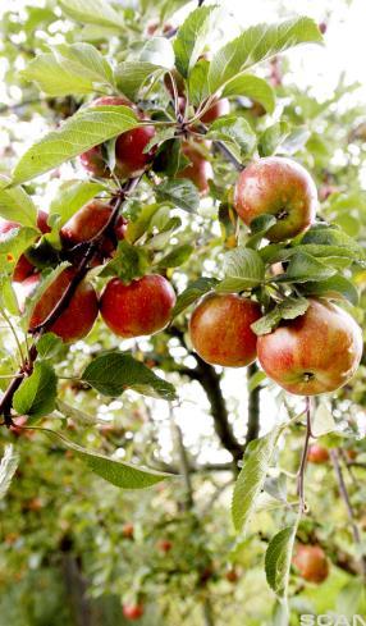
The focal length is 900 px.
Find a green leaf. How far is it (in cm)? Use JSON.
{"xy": [113, 466], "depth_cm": 70.6}
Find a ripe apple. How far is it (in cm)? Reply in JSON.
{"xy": [277, 196], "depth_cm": 71.2}
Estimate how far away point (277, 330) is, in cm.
70.1
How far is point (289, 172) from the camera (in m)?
0.72
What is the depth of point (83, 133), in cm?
68.7
